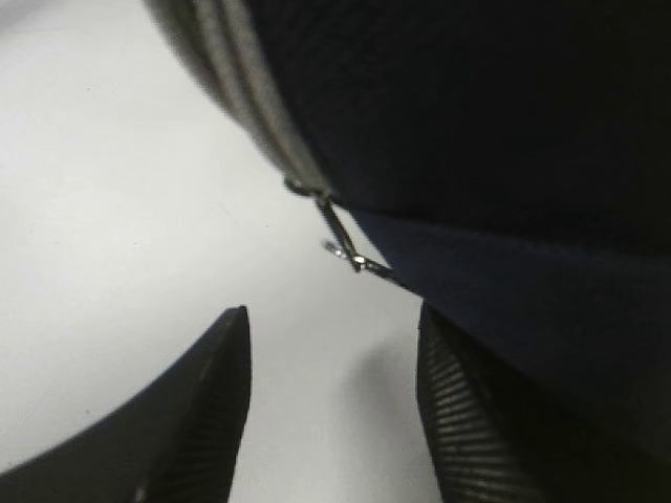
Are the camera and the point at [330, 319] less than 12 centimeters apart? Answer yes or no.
no
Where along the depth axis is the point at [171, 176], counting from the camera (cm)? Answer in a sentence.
The point at [171, 176] sits about 25 centimeters away.
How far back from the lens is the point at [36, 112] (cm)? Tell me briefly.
32 centimeters.
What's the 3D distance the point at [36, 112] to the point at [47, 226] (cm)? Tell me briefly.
About 10 centimeters.
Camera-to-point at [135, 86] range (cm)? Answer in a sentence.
That's 30 centimeters.
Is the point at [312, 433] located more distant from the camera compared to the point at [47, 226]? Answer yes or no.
no
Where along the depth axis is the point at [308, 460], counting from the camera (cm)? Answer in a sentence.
It's about 16 centimeters away.
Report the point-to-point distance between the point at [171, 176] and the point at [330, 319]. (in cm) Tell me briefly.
Approximately 12 centimeters.
